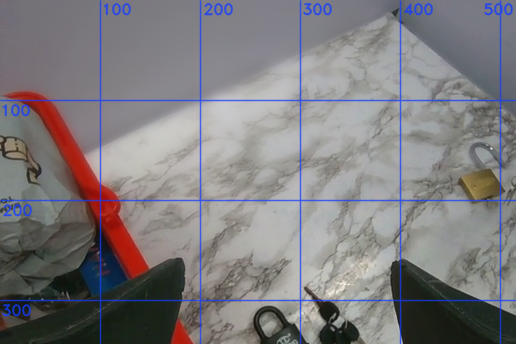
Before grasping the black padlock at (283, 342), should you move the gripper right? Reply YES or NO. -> NO
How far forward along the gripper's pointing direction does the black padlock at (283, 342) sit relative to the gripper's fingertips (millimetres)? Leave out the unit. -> 100
